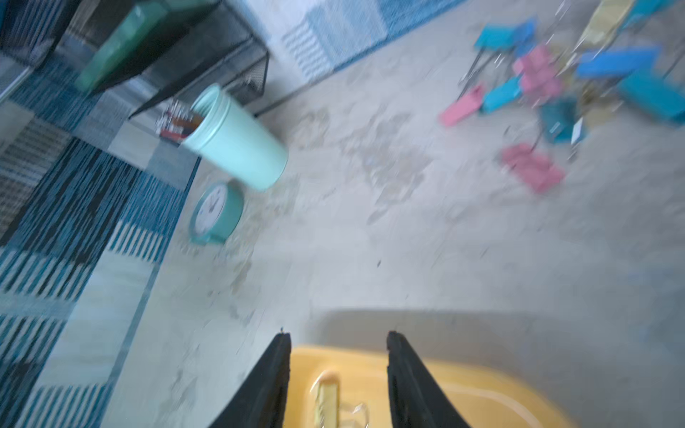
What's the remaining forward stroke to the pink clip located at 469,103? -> Close to 27.1 cm.
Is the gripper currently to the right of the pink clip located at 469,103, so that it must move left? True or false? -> false
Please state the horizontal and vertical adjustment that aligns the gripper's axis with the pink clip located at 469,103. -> You'd move 16.4 cm right and 6.7 cm up.
